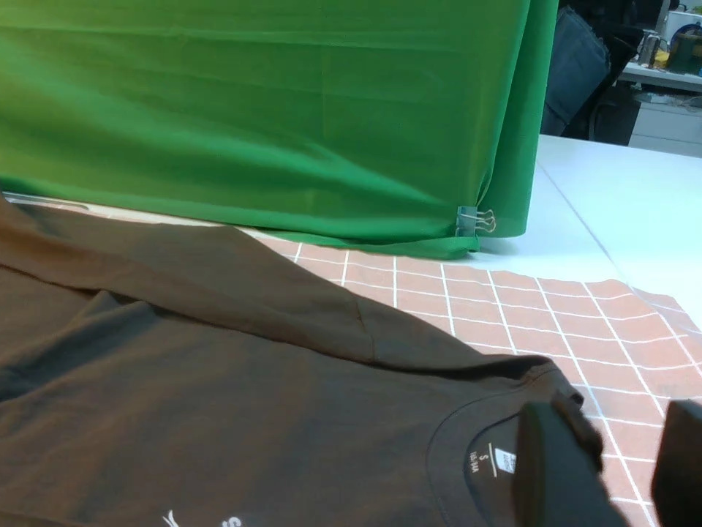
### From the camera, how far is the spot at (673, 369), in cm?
49.9 centimeters

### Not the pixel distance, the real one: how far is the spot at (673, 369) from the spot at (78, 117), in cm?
60.6 centimeters

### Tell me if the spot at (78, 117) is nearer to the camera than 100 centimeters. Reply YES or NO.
YES

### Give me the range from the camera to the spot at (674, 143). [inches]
117.2 inches

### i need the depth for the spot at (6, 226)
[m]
0.573 meters

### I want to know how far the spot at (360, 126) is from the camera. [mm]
665 millimeters

